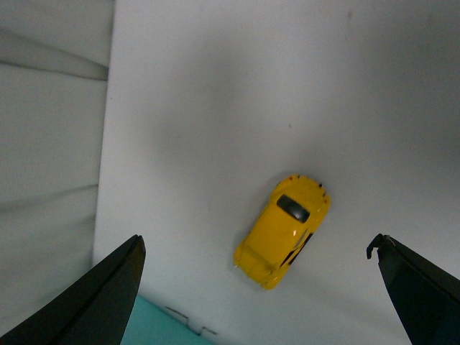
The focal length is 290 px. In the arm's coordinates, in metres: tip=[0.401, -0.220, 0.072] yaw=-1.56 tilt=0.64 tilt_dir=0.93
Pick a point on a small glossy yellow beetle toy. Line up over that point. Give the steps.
Small glossy yellow beetle toy: at (282, 231)
Where the gripper would land: (334, 180)
Gap right in the picture ~ -0.027 m
Gap up in the picture ~ -0.037 m
Picture right, in the arm's axes = (cos(yaw), sin(yaw)) = (cos(-1.56), sin(-1.56)) = (0.011, -1.000)
Picture up, in the arm's axes = (-sin(yaw), cos(yaw)) = (1.000, 0.011)
Move = gap right * picture right + gap up * picture up = -0.027 * (0.011, -1.000) + (-0.037) * (1.000, 0.011) = (-0.037, 0.027) m
New position = tip + move = (0.401, -0.220) + (-0.037, 0.027) = (0.364, -0.193) m
Length of the move = sqrt((-0.037)**2 + 0.027**2) = 0.046 m
Lined up to begin with (within 0.02 m)? 0.046 >= 0.02, so no
